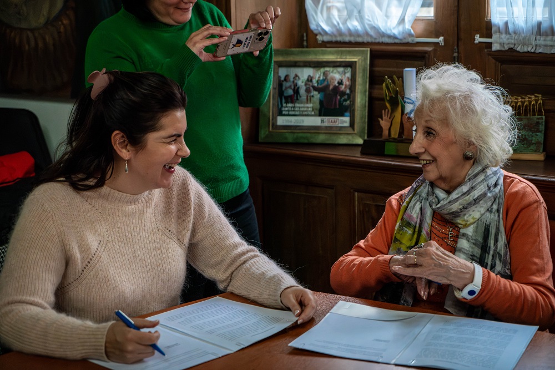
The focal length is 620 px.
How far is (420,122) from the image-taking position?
1.78 meters

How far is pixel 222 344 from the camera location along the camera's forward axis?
1282 mm

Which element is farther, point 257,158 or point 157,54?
point 257,158

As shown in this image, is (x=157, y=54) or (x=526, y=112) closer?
(x=157, y=54)

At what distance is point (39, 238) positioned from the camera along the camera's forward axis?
4.55 feet

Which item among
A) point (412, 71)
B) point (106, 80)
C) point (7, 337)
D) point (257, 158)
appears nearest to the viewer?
point (7, 337)

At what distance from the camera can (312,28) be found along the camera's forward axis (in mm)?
3066

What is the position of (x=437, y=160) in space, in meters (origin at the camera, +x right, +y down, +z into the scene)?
(0.45, -0.07, 1.75)

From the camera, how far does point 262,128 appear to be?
3.01m

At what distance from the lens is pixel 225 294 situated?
5.28 feet

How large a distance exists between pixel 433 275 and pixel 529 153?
1181 millimetres

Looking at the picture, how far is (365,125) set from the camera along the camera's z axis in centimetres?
289

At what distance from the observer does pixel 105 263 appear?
4.83ft

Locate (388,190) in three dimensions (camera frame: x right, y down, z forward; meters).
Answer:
(0.46, 0.02, 2.57)

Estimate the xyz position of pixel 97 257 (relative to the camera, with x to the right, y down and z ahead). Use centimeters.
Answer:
(-42, 17, 147)

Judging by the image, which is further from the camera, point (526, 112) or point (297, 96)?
point (297, 96)

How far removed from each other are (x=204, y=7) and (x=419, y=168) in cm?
102

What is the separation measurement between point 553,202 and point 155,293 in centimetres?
143

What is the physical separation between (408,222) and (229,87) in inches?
30.9

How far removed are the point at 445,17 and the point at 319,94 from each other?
2.17 feet

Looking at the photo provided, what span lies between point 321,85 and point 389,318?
174cm

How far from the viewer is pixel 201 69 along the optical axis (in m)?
2.08

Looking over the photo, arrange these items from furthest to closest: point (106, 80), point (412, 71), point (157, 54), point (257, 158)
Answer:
point (257, 158) → point (412, 71) → point (157, 54) → point (106, 80)
